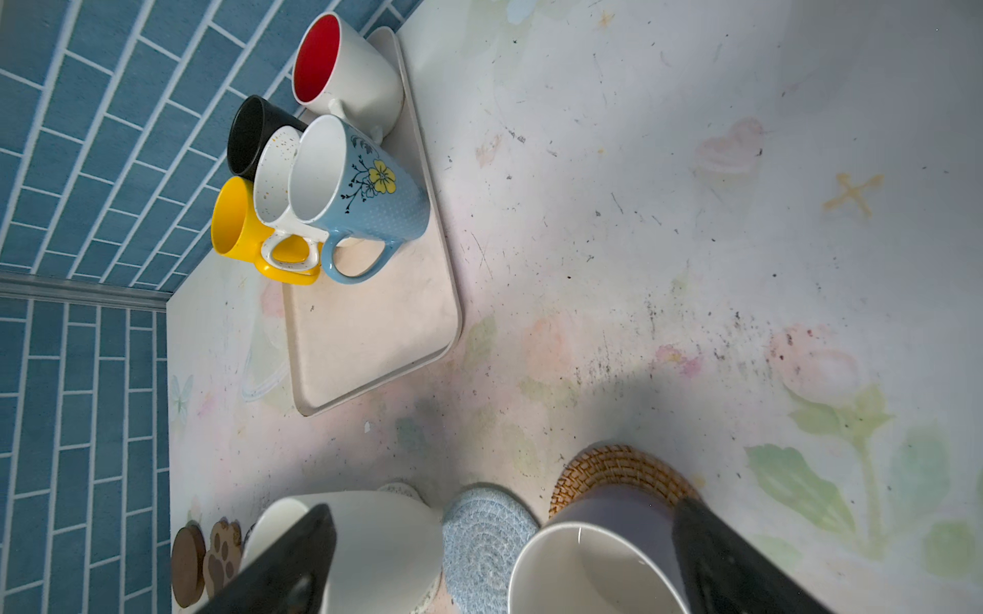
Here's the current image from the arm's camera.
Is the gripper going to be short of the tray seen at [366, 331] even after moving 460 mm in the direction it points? nope
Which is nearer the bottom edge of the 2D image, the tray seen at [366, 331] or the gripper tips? the gripper tips
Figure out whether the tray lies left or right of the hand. left
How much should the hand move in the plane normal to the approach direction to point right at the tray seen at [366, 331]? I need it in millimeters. left 145 mm; down 96 mm
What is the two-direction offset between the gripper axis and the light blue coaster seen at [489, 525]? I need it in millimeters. left 6 mm; down 177 mm
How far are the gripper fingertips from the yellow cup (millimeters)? around 393 mm
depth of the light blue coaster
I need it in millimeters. around 280 mm
